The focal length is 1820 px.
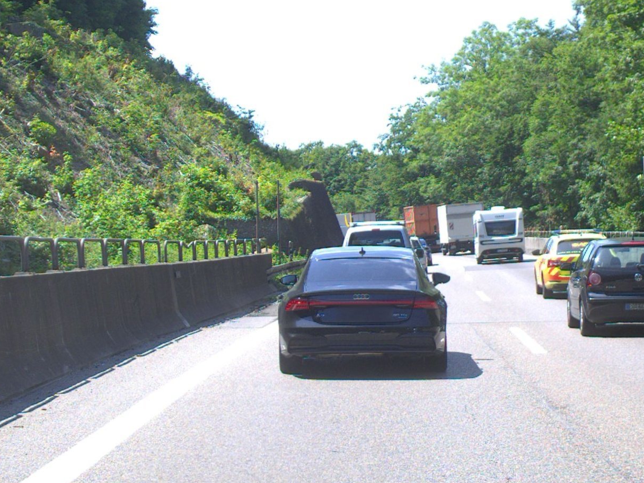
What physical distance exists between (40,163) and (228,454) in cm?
4897

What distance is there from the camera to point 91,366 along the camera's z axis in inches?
814

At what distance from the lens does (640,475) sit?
1159 centimetres

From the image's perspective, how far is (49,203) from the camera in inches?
2215

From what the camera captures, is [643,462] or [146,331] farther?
[146,331]

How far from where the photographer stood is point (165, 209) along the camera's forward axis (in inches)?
2445

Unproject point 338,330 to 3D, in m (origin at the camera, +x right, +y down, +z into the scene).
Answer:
(0.18, 0.93, 19.08)

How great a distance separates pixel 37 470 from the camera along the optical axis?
12.0m

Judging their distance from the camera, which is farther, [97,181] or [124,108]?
[124,108]

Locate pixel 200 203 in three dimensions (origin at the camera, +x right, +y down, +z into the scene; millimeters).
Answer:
(-4152, -1285, 62072)

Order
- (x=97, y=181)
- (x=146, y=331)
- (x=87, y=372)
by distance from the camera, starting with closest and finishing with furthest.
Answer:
1. (x=87, y=372)
2. (x=146, y=331)
3. (x=97, y=181)

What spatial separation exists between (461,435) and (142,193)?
48.5m

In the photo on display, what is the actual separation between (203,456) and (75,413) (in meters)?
3.40

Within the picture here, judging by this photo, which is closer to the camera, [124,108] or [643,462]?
[643,462]

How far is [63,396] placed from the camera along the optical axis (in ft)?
58.4

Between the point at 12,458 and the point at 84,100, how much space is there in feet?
195

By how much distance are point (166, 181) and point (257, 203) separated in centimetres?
376

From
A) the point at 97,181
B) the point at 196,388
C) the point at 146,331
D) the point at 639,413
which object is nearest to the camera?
the point at 639,413

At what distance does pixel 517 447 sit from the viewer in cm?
1333

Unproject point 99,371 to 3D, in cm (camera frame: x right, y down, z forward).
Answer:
(-256, 149, 2093)

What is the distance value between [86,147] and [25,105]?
129 inches

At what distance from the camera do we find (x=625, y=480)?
11.4 meters

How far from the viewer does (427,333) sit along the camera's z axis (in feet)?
62.5
